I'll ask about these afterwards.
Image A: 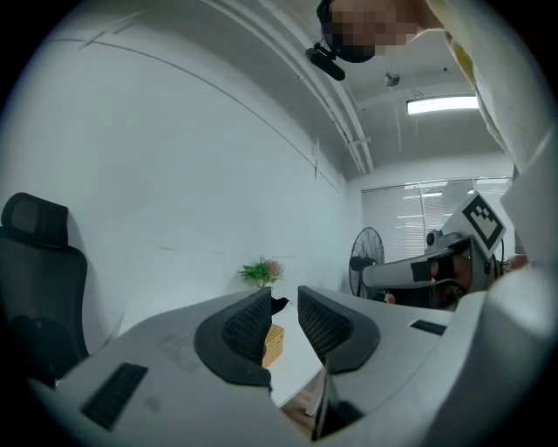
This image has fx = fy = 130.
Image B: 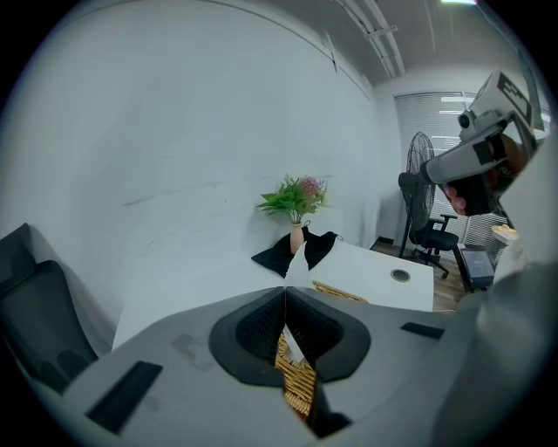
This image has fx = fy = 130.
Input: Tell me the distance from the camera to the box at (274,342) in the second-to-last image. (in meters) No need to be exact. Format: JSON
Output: {"estimate_m": 0.3}
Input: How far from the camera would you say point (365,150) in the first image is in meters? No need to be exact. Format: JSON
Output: {"estimate_m": 1.8}
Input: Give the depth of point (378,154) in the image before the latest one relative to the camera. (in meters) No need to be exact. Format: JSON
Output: {"estimate_m": 2.3}
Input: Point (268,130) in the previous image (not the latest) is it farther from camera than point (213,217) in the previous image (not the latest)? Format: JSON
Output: {"estimate": true}
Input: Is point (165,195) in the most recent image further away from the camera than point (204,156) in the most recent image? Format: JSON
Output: {"estimate": false}
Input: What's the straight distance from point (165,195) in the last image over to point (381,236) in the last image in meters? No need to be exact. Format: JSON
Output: {"estimate_m": 2.7}
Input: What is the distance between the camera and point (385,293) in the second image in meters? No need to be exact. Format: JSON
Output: {"estimate_m": 0.3}
